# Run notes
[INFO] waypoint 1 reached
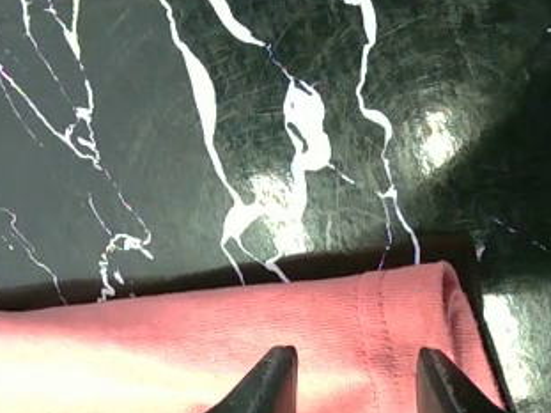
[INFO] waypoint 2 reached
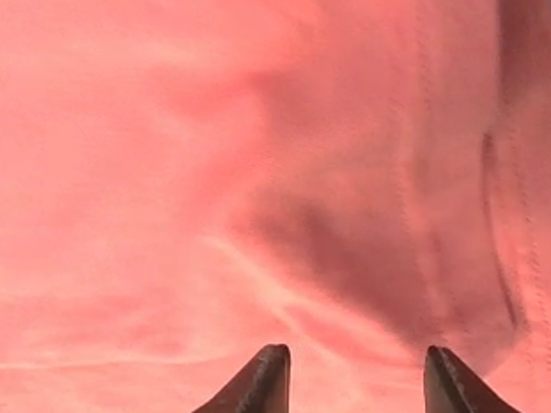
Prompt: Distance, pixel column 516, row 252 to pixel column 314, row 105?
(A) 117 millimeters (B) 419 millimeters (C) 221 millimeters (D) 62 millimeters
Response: D

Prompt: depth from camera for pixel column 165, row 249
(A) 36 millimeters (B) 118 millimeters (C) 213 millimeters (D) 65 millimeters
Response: C

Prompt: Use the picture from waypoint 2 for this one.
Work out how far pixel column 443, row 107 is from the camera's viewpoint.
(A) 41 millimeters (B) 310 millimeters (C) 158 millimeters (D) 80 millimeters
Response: C

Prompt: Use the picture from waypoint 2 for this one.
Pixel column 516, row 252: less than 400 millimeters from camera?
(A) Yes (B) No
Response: A

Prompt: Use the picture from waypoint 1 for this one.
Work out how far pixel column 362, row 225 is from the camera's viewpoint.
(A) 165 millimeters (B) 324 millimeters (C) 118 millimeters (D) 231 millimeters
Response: A

